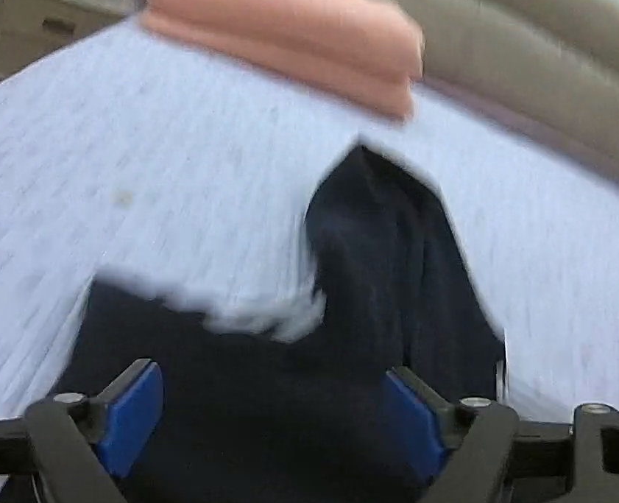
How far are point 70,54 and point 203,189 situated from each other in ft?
1.484

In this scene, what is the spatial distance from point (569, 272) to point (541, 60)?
1073mm

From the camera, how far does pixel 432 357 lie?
495 millimetres

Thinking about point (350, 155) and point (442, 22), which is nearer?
point (350, 155)

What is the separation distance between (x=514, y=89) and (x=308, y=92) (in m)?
0.883

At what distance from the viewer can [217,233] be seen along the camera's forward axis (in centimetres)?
56.2

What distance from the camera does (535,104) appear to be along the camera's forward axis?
1688 mm

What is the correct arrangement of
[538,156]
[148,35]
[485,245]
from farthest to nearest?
[538,156] → [148,35] → [485,245]

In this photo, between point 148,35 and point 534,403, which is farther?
point 148,35

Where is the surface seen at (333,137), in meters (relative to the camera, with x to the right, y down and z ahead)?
(0.043, -0.197, 0.944)

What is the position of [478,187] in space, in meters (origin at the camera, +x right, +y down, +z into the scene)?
(0.332, -0.124, 1.047)

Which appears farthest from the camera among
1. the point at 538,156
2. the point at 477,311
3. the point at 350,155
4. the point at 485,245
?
the point at 538,156

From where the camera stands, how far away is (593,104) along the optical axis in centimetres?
170.3

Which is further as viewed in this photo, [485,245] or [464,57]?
[464,57]

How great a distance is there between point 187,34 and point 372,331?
869 mm

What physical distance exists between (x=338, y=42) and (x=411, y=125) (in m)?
0.257

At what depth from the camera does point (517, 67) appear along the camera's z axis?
1647 mm

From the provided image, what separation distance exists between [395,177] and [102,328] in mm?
433

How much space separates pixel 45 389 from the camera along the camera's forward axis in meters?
0.326

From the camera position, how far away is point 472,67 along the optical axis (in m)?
1.641

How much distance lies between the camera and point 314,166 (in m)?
0.804

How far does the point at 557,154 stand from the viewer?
171.9 centimetres

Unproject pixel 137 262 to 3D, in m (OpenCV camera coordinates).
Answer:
(-0.152, 0.010, 0.472)
